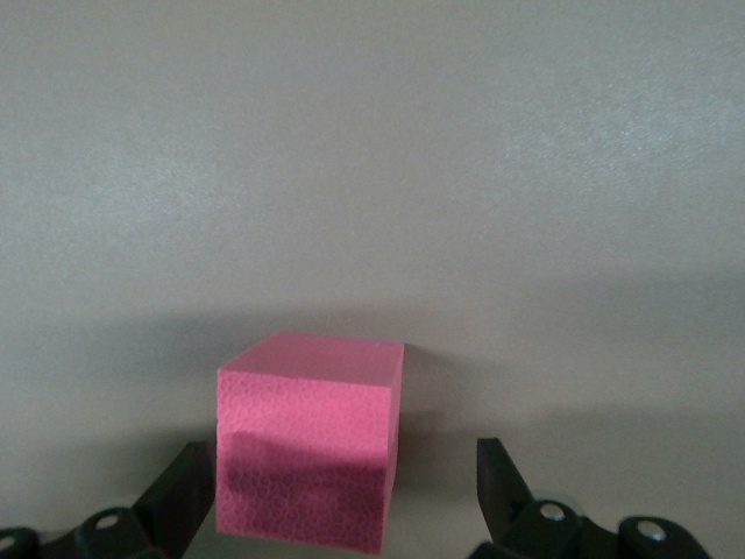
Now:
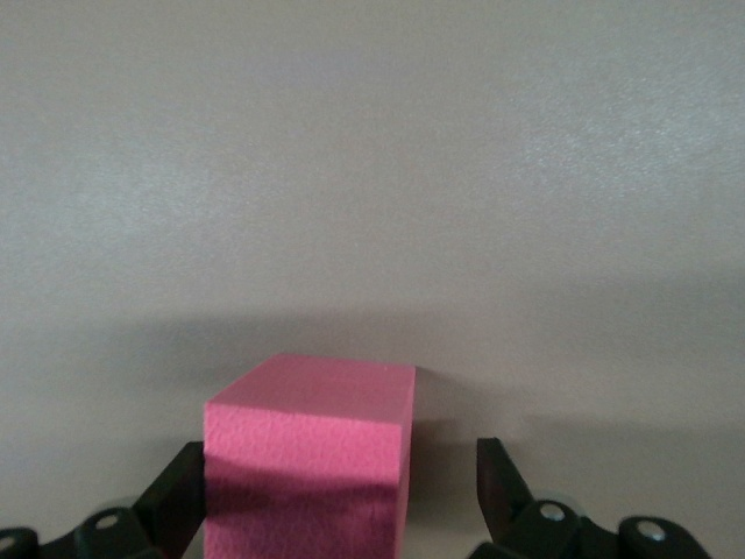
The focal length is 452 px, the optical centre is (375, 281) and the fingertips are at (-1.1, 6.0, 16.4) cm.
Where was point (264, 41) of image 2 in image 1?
[268, 45]
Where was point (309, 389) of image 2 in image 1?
[309, 359]
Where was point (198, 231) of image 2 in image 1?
[207, 220]
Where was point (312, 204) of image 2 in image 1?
[313, 195]
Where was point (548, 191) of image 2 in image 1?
[526, 185]
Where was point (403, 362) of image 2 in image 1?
[394, 340]
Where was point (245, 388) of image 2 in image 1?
[252, 358]
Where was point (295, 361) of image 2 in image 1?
[296, 338]
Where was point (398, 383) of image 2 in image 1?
[388, 356]
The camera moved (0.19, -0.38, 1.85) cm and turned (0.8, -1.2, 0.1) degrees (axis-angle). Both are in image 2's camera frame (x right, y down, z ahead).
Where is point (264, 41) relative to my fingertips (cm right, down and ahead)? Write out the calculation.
Match in image 1: (268, 45)
Lens distortion: small
With the camera's turn undone = (268, 45) rotated by (-0.8, 1.2, -0.1) degrees = (278, 54)
Disparity in x = 278 − 264 = 14 px
Pixels from centre = 278 − 375 = -97 px
Depth = (focal length × move right − pixels from centre × move ahead) / disparity = (452 × 0.19 − (-97) × 1.85) / 14 = (85.88 − (-179.45)) / 14 = 265.33 / 14 = 19.0 cm
Right of the camera = (x − centre x) × depth / focal length = (264 − 375) × 19.0 / 452 = -4.7 cm
Down from the camera = (y − centre y) × depth / focal length = (41 − 281) × 19.0 / 452 = -10.1 cm
Offset = (right, down, depth) − fingertips = (-4.7, -10.1, 19.0) − (-1.1, 6.0, 16.4) = (-3.6, -16.1, 2.6) cm
Between the fingers? no
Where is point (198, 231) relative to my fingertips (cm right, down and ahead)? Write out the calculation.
Match in image 1: (207, 220)
Lens distortion: small
With the camera's turn undone = (207, 220) rotated by (-0.8, 1.2, -0.1) degrees = (218, 227)
Disparity in x = 218 − 198 = 20 px
Pixels from centre = 218 − 375 = -157 px
Depth = (focal length × move right − pixels from centre × move ahead) / disparity = (452 × 0.19 − (-157) × 1.85) / 20 = (85.88 − (-290.45)) / 20 = 376.33 / 20 = 18.8 cm
Right of the camera = (x − centre x) × depth / focal length = (198 − 375) × 18.8 / 452 = -7.4 cm
Down from the camera = (y − centre y) × depth / focal length = (231 − 281) × 18.8 / 452 = -2.1 cm
Offset = (right, down, depth) − fingertips = (-7.4, -2.1, 18.8) − (-1.1, 6.0, 16.4) = (-6.3, -8.1, 2.4) cm
Between the fingers? no
